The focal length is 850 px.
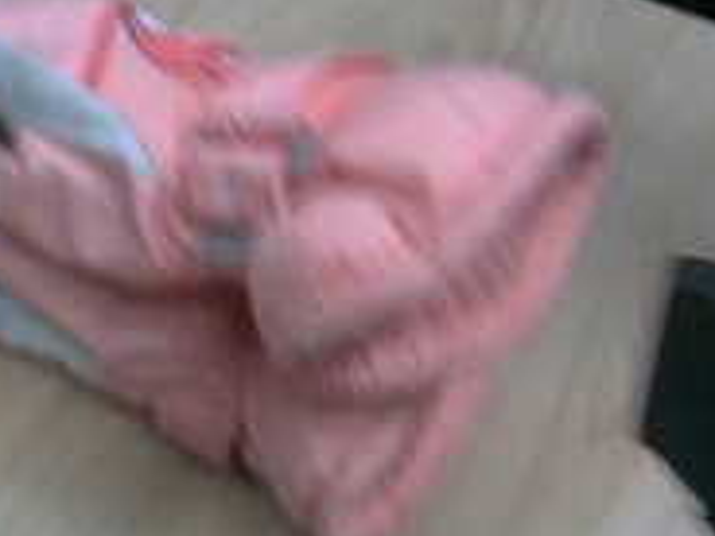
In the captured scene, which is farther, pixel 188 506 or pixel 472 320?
pixel 188 506

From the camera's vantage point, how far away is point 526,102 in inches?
7.09

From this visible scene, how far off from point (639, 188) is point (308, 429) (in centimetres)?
18.6

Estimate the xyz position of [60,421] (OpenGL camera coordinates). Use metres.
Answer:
(-0.080, -0.041, -0.217)

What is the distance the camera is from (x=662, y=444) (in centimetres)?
9.4

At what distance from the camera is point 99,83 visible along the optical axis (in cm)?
19.3

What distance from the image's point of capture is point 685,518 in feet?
0.763

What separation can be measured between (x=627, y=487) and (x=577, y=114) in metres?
0.107

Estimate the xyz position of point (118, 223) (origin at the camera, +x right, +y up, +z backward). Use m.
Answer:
(-0.055, 0.010, -0.188)

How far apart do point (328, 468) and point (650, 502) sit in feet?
0.315

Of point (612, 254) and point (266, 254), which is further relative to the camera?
point (612, 254)

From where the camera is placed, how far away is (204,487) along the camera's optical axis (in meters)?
0.212

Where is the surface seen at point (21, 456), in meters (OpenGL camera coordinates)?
(-0.087, -0.049, -0.208)

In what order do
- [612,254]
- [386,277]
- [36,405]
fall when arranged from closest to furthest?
[386,277], [36,405], [612,254]

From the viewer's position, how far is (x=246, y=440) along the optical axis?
0.203 metres

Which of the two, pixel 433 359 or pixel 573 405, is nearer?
pixel 433 359

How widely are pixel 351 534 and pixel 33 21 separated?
5.70 inches

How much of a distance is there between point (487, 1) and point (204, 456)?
26.7cm

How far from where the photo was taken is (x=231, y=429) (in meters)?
0.206

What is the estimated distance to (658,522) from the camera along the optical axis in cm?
23.0

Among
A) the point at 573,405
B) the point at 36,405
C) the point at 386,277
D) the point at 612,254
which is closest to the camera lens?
the point at 386,277

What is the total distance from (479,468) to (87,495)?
10.3cm

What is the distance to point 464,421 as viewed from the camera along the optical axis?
0.778ft
